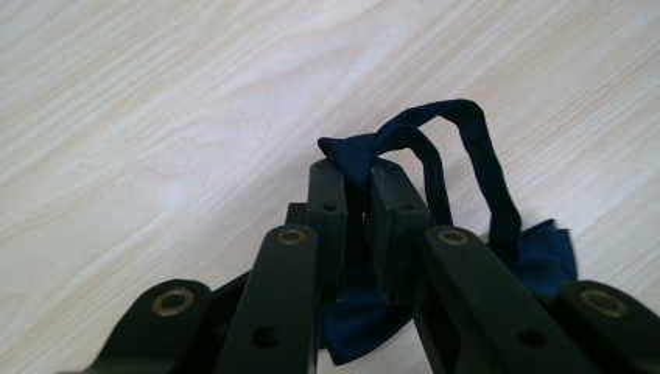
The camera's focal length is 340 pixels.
From this vantage point, how far off is the surface at 487,203 in mm? Leave out the unit. 152
Is the separation between the surface at 438,181 and the camera under 200 mm? Reply YES or NO. YES.
Is the surface at 2,128 more distant from the camera than 300 mm? Reply YES or NO. NO.
is the camera less than 100 mm away from the surface at 322,61
Reply YES or NO. NO.
Tell me how far into the scene the surface at 87,130 sits, measured from the camera. In mm, please. Leave out the unit. 167
Determine whether the surface at 129,103 is located at a distance greater than 70 mm from the camera. Reply YES or NO. YES.
depth from camera for the surface at 246,136
In mm, please. Leave out the unit. 163
Estimate how far the surface at 438,181 lies from the surface at 129,103 in the physical scene. In mm, please. Leave out the unit. 153
